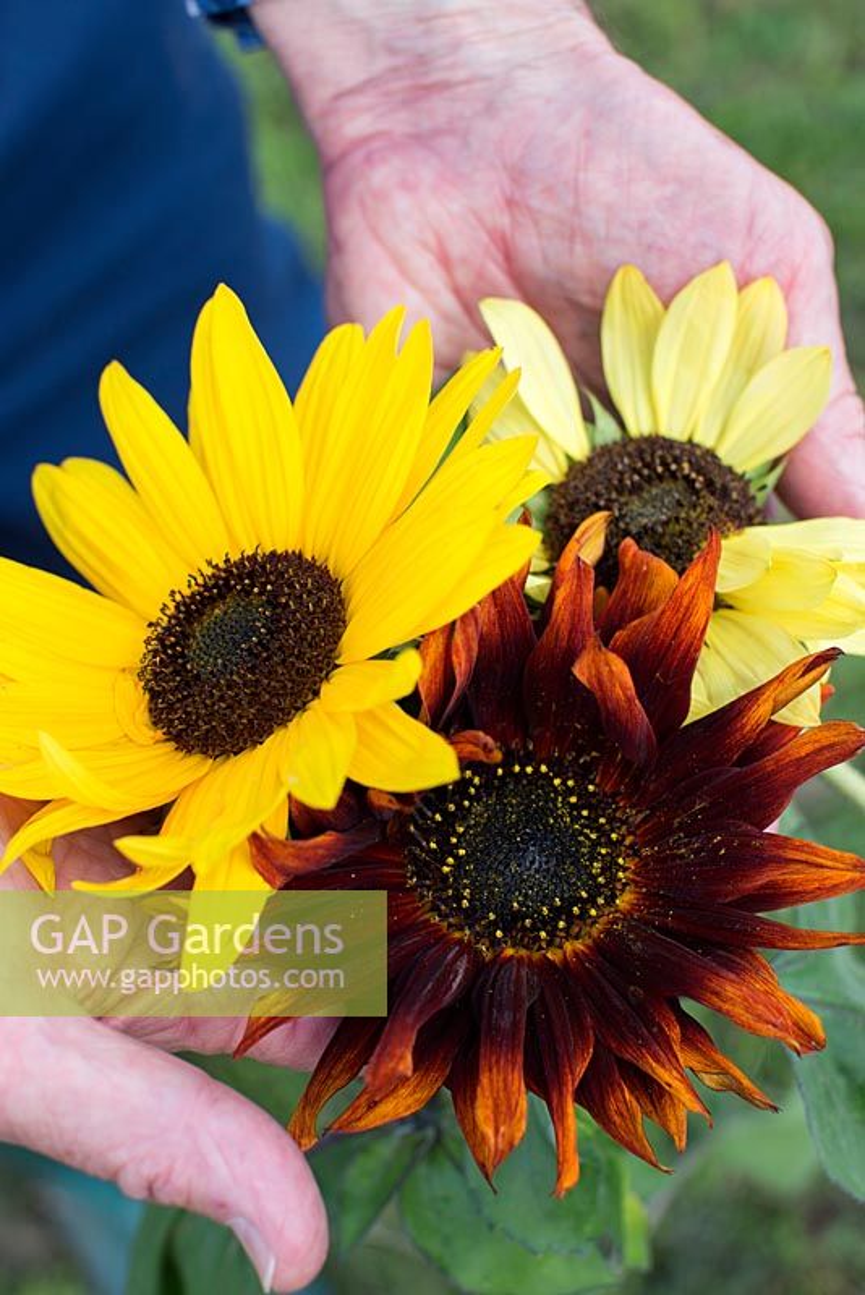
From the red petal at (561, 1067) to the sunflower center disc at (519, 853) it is 4.6 cm.
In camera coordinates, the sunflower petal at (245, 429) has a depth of 44.5 cm.
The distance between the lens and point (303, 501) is 44.8 cm.
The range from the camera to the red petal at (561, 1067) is 39.1 cm.
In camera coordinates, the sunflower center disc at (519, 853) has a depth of 42.0 cm.
